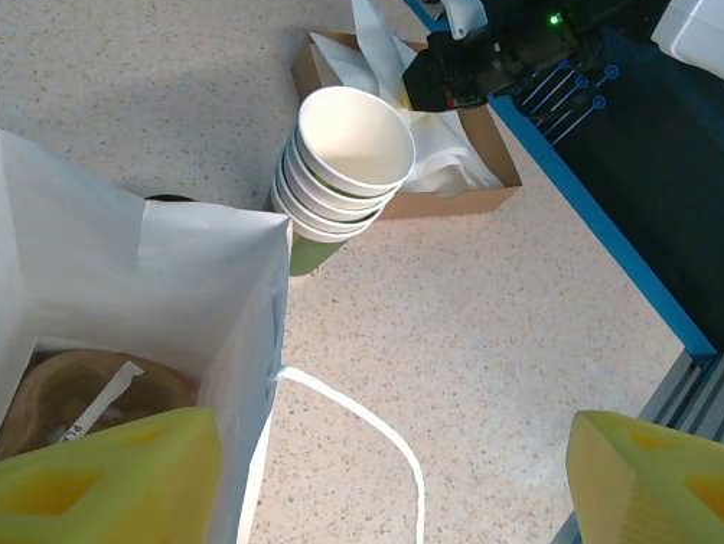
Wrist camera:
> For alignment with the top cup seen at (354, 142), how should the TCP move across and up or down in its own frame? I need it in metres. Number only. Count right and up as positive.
[-0.031, -0.060]
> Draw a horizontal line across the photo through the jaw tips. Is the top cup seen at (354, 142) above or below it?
above
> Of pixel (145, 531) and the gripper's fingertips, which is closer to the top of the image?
the gripper's fingertips
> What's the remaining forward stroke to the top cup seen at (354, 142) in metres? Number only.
0.342
